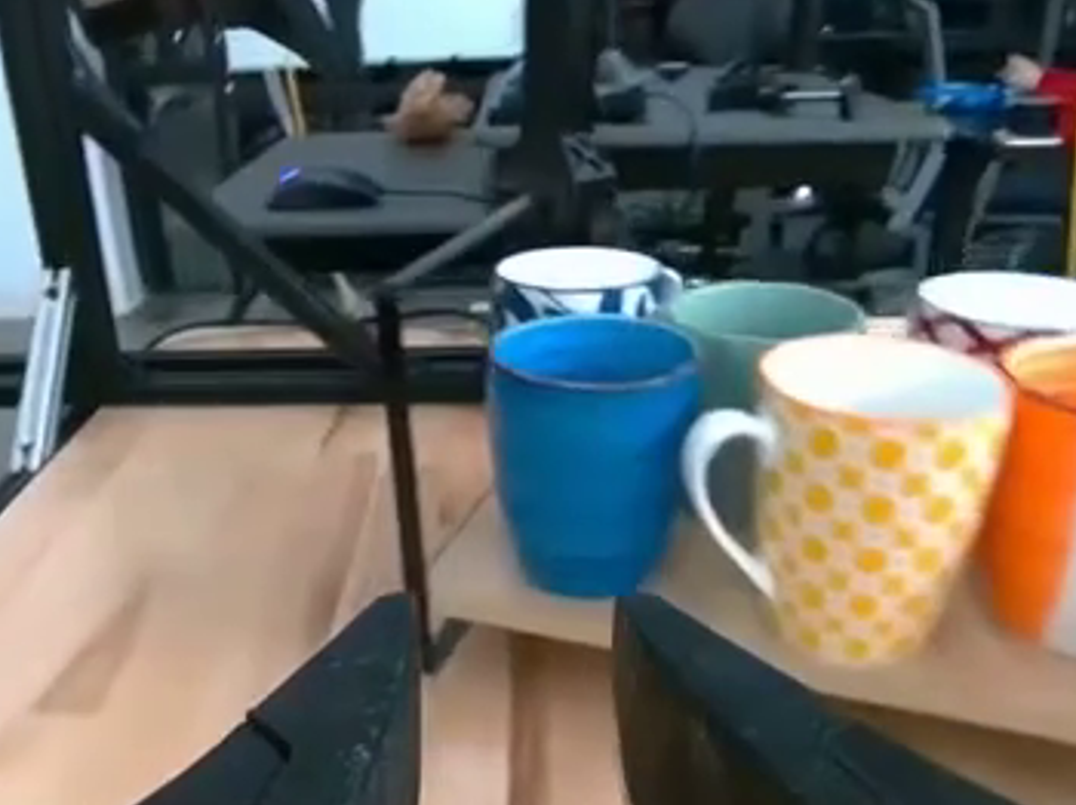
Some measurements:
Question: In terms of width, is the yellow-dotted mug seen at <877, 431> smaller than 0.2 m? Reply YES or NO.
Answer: YES.

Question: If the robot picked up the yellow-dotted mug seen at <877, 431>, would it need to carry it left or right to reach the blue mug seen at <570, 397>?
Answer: Left.

